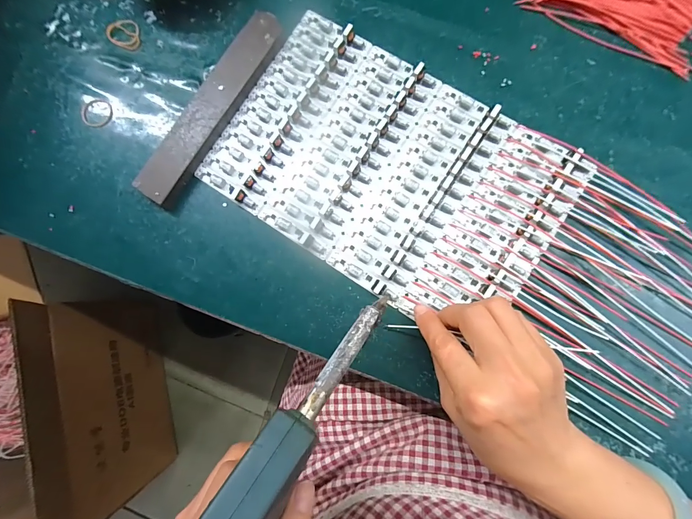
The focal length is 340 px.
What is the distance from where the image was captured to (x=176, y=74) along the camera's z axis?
322 mm

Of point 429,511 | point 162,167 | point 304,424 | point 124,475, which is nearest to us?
point 304,424

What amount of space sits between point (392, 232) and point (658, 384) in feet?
0.78

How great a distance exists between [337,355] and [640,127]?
32.5 centimetres

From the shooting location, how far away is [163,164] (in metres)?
0.29

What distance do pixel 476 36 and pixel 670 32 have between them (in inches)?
6.30

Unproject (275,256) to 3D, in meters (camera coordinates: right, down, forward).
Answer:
(-0.064, -0.003, 0.297)

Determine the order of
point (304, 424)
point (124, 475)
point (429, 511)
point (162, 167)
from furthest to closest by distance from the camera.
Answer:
1. point (124, 475)
2. point (162, 167)
3. point (429, 511)
4. point (304, 424)

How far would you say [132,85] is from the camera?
321mm

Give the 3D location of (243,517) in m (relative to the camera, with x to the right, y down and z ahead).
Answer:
(-0.048, 0.121, 0.153)

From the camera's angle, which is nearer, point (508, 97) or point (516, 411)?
point (516, 411)

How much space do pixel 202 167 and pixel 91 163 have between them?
11.0 cm

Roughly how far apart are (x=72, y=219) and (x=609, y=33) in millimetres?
518

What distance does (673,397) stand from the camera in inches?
10.53

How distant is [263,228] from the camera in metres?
0.30

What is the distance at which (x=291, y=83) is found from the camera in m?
0.31

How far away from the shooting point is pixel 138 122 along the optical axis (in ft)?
1.05

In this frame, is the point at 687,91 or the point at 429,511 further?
the point at 687,91

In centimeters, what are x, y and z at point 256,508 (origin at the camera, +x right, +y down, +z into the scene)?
(-4.3, 11.8, 15.6)

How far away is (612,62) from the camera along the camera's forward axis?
1.013ft

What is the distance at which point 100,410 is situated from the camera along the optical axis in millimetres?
727

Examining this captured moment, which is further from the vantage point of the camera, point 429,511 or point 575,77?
point 575,77

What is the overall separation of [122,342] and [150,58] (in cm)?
77.0
